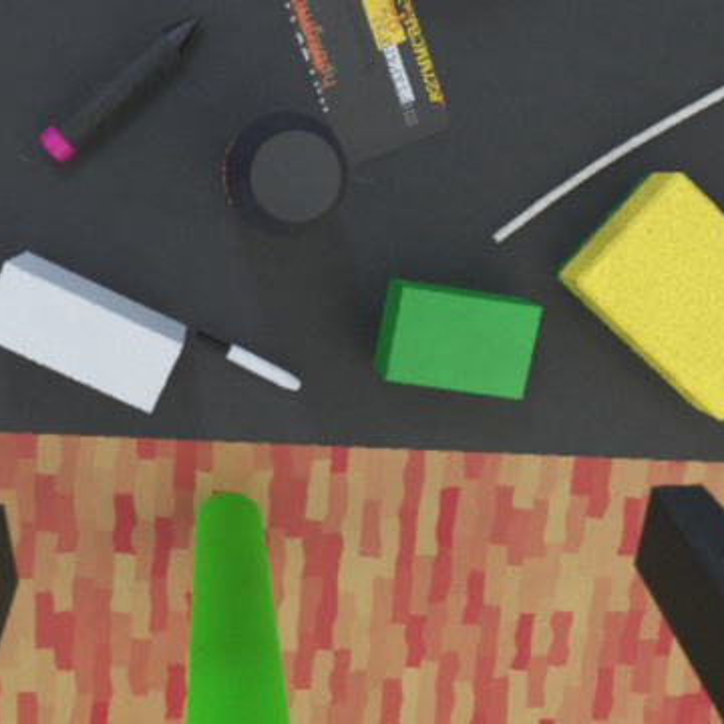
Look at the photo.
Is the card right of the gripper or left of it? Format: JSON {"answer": "right"}
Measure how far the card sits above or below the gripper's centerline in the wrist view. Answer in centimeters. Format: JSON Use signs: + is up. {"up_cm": 0.4}
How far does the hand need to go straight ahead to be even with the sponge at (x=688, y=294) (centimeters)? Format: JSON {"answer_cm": 27.5}
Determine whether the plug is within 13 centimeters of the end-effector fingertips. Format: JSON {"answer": false}
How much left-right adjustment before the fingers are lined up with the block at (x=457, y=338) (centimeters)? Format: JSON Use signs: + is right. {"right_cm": 8.6}
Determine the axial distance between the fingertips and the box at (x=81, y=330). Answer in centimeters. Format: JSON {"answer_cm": 24.7}
